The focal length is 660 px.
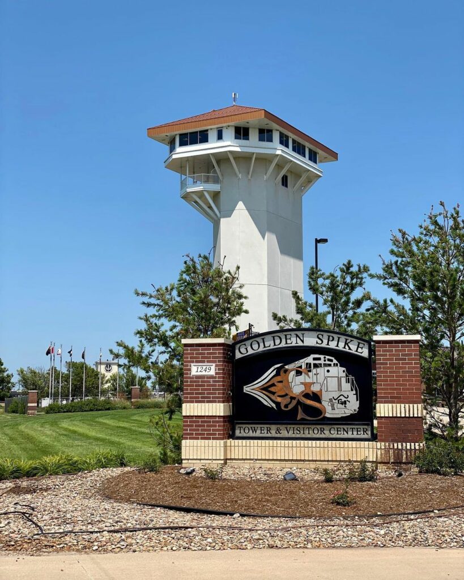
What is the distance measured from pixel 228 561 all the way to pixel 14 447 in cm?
2234

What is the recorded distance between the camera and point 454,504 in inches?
394

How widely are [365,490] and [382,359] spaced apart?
3.45 metres

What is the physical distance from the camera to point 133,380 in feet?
254

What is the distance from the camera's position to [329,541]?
8.21m

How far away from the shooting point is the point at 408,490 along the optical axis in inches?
428

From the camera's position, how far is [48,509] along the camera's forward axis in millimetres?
10109

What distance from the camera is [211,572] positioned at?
709 centimetres

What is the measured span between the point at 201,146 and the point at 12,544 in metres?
44.5

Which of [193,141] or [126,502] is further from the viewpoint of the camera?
[193,141]

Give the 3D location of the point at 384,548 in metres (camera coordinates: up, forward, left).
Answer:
(-3.13, 8.00, -1.85)

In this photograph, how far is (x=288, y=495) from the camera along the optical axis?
10531mm

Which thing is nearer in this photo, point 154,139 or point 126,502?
point 126,502

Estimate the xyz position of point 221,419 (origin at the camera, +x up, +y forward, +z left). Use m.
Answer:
(-2.75, 13.98, 0.22)

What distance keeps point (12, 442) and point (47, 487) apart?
61.4 ft

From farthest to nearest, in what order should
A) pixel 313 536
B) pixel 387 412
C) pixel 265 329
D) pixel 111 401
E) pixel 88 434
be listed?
pixel 111 401 > pixel 265 329 > pixel 88 434 > pixel 387 412 > pixel 313 536

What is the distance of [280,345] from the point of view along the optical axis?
1427cm

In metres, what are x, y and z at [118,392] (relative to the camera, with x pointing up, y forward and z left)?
(-11.36, 73.56, 12.65)

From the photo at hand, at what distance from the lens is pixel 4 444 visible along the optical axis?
28.5m

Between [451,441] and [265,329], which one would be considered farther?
[265,329]

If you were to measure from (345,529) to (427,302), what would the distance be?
7.96m

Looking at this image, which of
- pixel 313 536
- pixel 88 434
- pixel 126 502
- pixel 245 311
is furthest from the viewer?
pixel 88 434

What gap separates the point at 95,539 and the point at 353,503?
3902 millimetres
